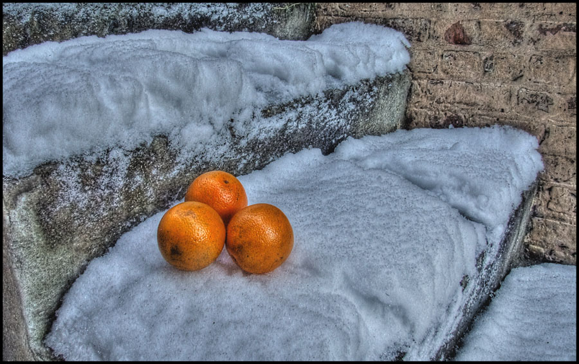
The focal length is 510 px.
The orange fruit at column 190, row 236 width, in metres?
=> 0.073
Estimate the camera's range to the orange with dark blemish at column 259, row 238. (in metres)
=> 0.541
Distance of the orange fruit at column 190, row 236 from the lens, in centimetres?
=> 53.1
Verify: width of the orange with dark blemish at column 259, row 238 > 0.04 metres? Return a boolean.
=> True
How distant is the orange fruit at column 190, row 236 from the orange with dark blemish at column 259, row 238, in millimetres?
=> 72
